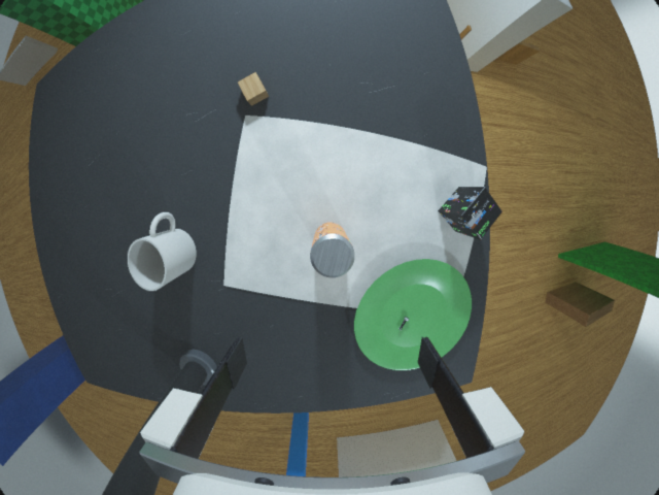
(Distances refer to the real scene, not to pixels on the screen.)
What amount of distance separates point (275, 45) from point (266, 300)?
0.47m

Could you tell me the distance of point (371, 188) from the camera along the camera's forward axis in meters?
0.41

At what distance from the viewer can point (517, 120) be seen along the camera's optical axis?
1081 millimetres

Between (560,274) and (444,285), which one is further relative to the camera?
(560,274)

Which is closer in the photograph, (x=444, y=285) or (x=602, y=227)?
(x=444, y=285)

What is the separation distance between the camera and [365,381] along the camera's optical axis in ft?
1.62

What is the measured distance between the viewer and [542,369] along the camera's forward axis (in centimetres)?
148.4

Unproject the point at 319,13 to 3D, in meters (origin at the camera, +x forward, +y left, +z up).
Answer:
(0.337, 0.019, 0.442)

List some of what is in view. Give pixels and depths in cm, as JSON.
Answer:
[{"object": "box", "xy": [471, 210], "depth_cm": 33.3}, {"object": "plate", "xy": [424, 306], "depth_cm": 45.1}, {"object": "block", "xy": [252, 89], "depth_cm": 34.5}, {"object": "mug", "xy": [150, 260], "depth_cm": 38.7}, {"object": "can", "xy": [332, 251], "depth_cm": 29.2}]

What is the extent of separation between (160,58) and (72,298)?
671mm

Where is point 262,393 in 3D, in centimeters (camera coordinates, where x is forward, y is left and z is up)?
(49.9, 15.4, -33.2)

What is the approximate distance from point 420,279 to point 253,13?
61.1 centimetres

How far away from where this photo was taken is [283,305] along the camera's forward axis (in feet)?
1.48

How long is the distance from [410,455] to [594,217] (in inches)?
89.24

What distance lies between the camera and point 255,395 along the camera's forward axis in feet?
1.64

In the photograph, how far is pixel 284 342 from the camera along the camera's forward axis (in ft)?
1.54

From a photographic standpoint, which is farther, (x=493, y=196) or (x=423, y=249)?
(x=493, y=196)

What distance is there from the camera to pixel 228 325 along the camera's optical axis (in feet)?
1.51
